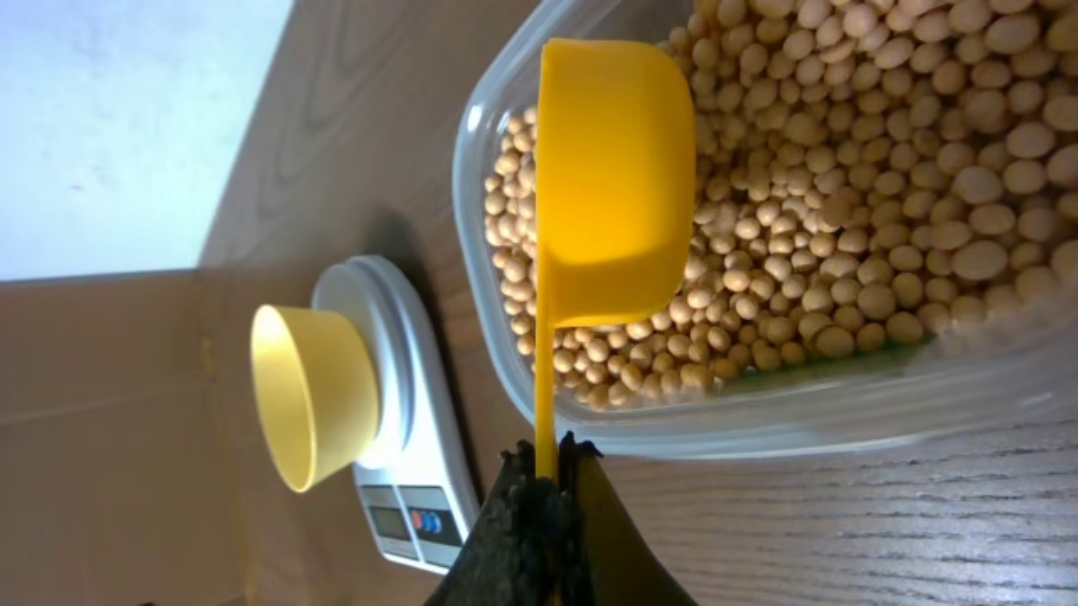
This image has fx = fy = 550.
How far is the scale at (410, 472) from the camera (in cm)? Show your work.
Real size ≈ 21.5 cm
Opposite edges: (355, 257), (436, 572)
Size in pixels = sqrt((436 - 355)^2 + (572 - 257)^2) = 325 px
Depth = focal length * real size / size in pixels = 550 * 21.5 / 325 = 36.4 cm
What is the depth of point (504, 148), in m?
0.169
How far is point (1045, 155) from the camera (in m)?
0.098
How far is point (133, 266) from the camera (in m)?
0.955
